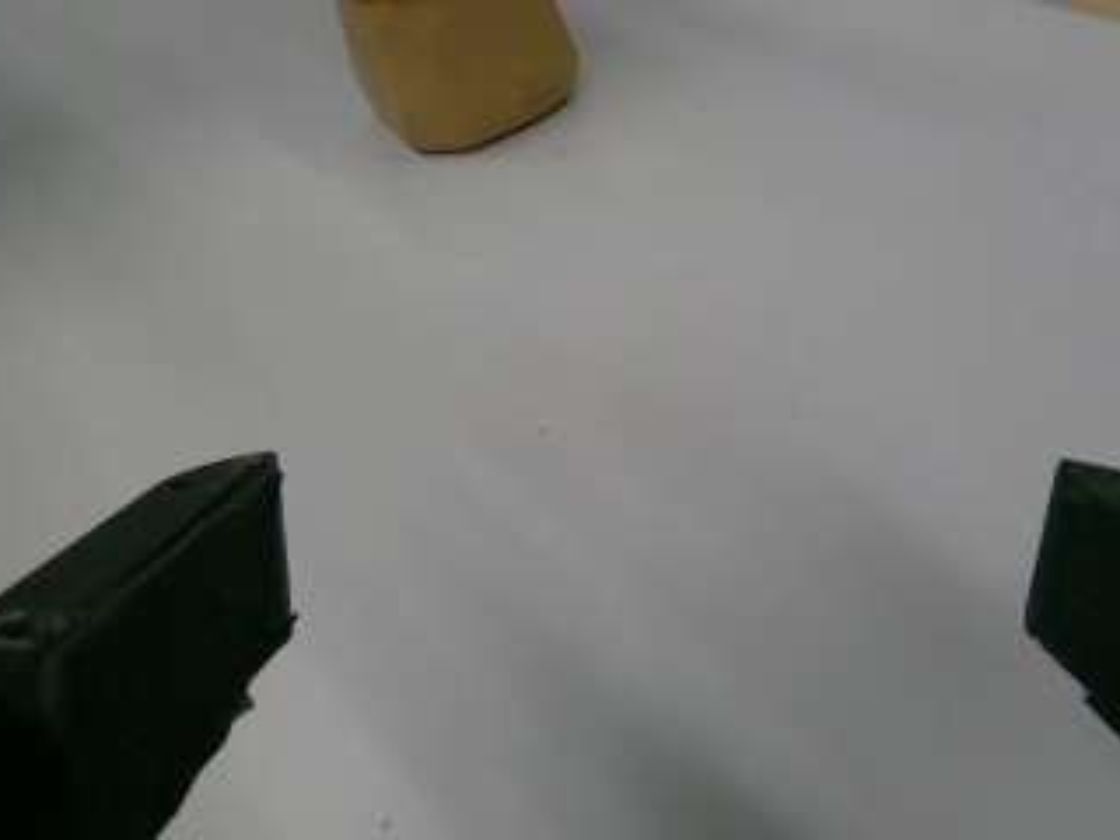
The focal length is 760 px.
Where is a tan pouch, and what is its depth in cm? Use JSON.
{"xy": [463, 61], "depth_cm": 26.0}
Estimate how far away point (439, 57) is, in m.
0.256
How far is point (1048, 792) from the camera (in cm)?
13.9
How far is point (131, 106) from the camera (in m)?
0.338
